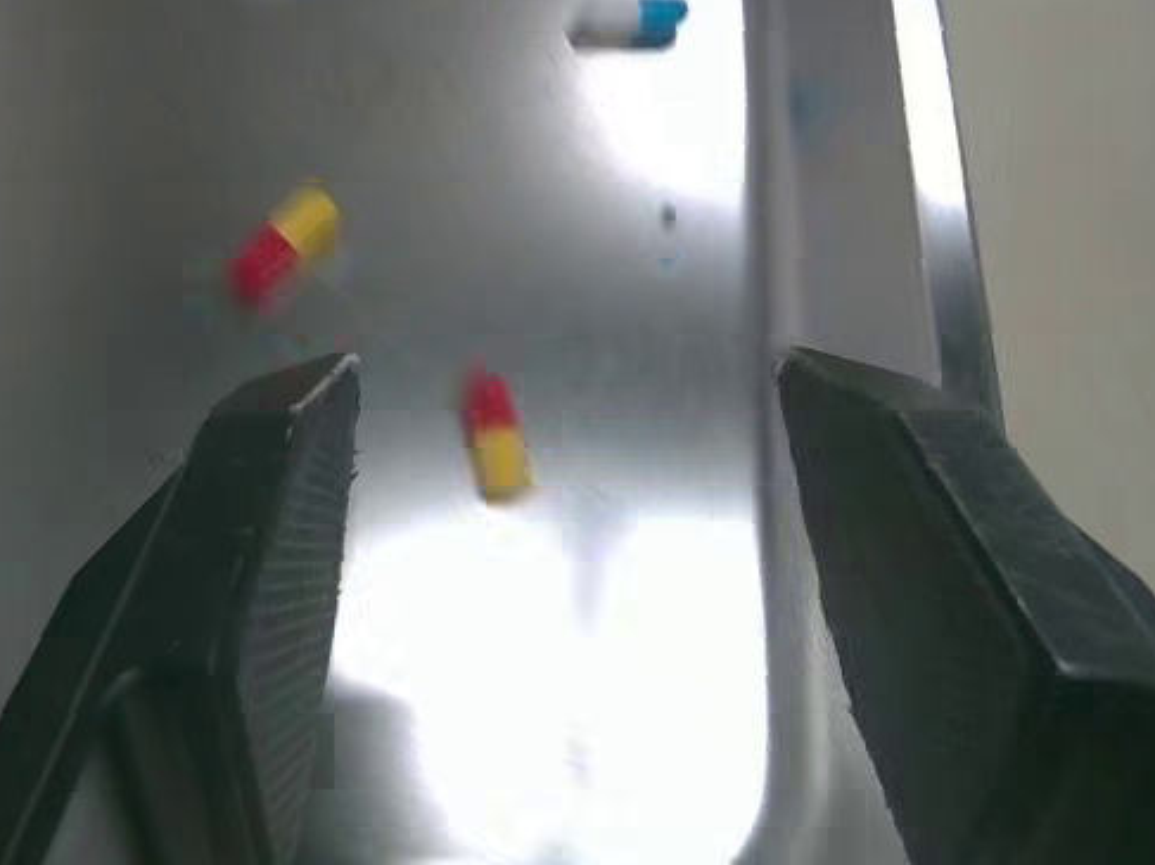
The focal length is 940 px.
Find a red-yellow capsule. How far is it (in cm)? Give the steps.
Pixel: (492, 437)
Edges: (483, 369), (506, 500)
Apparent span = √((506 − 483)² + (500 − 369)²) = 133 px
True span ≈ 2.1 cm
Distance = focal length × true span / apparent span = 940 × 2.1 / 133 = 14.8 cm
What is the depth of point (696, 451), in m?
0.147
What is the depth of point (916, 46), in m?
0.162
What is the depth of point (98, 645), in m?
0.062
